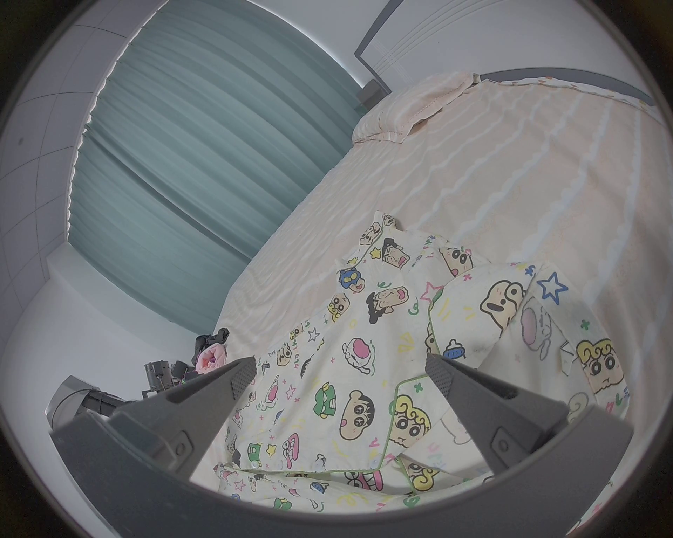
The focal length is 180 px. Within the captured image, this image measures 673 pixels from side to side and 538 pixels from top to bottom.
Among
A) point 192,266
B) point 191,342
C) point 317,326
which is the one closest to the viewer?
point 317,326

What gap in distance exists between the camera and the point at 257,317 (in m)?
0.552

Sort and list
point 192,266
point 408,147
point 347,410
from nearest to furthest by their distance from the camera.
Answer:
point 347,410, point 408,147, point 192,266

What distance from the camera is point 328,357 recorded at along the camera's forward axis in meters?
0.247

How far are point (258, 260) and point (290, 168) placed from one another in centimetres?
77.7

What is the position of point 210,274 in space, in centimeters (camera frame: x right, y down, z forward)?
(-128.7, 5.1, 163.4)

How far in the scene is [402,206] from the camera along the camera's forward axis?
31.3 cm

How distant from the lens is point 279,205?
4.715 ft

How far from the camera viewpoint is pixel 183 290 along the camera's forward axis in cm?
164.7

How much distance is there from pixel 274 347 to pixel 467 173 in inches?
19.10

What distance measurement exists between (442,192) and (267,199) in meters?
1.427

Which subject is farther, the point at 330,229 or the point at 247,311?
the point at 247,311

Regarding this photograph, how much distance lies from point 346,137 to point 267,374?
158.4cm

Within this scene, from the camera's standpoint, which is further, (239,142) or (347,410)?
(239,142)

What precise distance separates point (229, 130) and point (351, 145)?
968 millimetres

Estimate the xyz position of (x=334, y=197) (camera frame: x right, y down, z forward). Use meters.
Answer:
(-0.005, -0.268, 0.647)

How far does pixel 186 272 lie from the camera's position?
155.4 cm

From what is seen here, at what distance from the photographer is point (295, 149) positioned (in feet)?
4.005

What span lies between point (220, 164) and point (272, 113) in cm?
56.2

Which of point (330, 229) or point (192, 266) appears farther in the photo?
point (192, 266)

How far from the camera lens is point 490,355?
0.114m

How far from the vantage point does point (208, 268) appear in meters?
1.594

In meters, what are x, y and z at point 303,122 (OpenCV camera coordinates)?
(-0.243, -1.116, 1.122)
